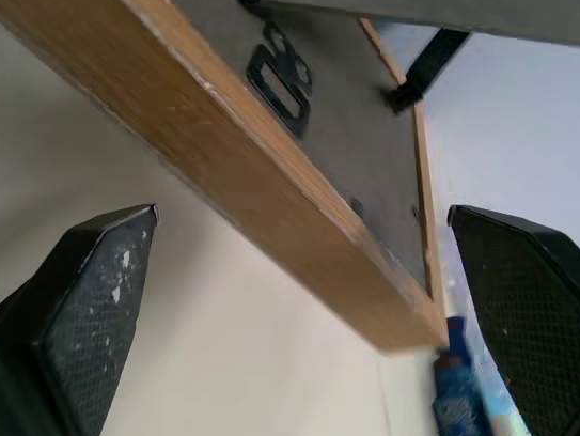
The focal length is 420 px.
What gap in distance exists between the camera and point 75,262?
0.209ft

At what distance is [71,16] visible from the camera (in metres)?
0.07

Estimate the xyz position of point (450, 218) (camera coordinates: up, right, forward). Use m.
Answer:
(0.000, 0.041, 0.108)

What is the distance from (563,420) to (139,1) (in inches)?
3.74

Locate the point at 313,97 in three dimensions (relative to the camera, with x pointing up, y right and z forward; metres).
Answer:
(0.034, 0.006, 0.117)

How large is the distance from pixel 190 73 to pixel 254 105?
0.02m

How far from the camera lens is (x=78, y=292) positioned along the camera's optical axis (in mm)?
61

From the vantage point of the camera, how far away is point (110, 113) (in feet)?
0.26

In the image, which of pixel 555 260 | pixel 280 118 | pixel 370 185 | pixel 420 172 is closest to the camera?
pixel 555 260

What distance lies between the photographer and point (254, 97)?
0.292ft

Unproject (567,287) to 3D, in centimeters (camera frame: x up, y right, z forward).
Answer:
(-1.0, 4.1, 6.4)

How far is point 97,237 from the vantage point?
0.07m

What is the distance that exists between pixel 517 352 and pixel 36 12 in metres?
0.10

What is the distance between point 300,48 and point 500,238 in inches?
2.85

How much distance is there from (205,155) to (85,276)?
0.107 ft

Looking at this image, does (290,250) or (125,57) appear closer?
(125,57)

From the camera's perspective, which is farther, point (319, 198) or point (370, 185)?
point (370, 185)

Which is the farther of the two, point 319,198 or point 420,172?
point 420,172

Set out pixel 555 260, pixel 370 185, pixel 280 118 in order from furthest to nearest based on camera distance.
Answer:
pixel 370 185 > pixel 280 118 > pixel 555 260

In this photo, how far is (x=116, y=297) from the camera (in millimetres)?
75

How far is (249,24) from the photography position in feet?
0.33

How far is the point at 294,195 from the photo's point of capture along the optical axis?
0.09m

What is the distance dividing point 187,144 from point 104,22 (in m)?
0.03
